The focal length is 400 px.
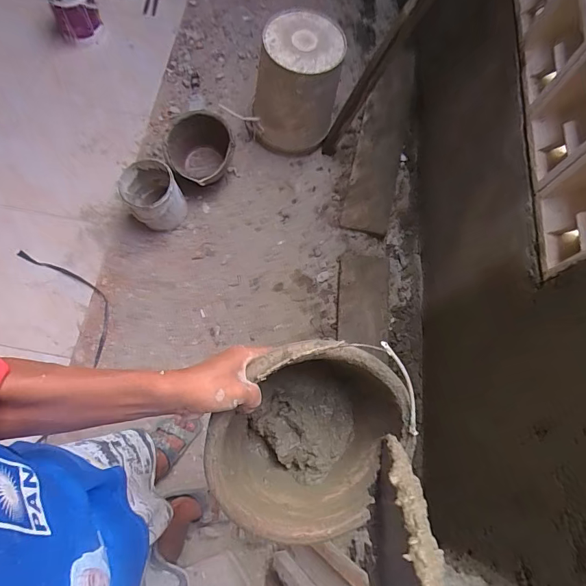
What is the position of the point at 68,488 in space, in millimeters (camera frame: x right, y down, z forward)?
(-234, 203, 401)

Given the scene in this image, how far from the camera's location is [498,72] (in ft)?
3.584

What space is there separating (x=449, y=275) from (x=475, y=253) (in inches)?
5.44

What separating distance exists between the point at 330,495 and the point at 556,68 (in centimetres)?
96.9

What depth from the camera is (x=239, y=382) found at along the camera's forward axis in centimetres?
41.4

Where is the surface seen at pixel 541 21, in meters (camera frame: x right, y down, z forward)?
(0.550, -0.599, 0.947)

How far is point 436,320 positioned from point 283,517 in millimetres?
911

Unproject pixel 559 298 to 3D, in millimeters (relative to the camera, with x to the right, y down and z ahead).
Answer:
(501, 12, 782)

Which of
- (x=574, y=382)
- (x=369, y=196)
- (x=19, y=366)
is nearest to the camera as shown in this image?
(x=19, y=366)

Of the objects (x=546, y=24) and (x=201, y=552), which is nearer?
(x=546, y=24)

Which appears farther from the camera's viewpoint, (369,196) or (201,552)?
(369,196)

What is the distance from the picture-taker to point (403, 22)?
111.5cm

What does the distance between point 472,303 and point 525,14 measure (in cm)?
70.2

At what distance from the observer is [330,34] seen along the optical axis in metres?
1.288

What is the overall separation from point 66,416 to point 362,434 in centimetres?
38.6

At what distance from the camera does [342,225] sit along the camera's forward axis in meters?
1.462

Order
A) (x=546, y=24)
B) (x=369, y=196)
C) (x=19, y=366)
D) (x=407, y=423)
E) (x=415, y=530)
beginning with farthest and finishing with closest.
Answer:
1. (x=369, y=196)
2. (x=546, y=24)
3. (x=407, y=423)
4. (x=19, y=366)
5. (x=415, y=530)

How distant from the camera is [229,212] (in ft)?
4.793

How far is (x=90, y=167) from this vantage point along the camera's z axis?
1.538 meters

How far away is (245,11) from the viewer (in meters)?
1.686

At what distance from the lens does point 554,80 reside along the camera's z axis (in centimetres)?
88.0

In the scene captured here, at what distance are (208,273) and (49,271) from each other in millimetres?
539

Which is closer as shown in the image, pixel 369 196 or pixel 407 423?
pixel 407 423
